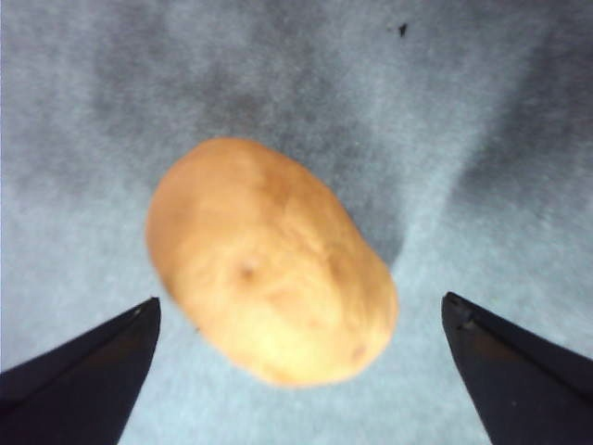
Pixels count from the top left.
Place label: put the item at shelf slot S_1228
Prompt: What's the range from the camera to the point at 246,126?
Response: 15.5 cm

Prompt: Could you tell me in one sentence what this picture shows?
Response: A blurry, orange-tan, potato-like object lies on a mottled blue-grey surface, with two dark gripper fingertips at the lower left and right edges.

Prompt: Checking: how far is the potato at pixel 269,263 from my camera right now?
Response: 11.3 cm

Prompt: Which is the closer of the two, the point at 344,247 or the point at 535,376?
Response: The point at 535,376

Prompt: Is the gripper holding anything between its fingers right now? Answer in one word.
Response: No

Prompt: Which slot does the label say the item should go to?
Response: Shelf slot S_1228

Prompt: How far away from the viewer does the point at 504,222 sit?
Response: 17.0 cm

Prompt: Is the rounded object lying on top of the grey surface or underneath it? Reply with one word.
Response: On

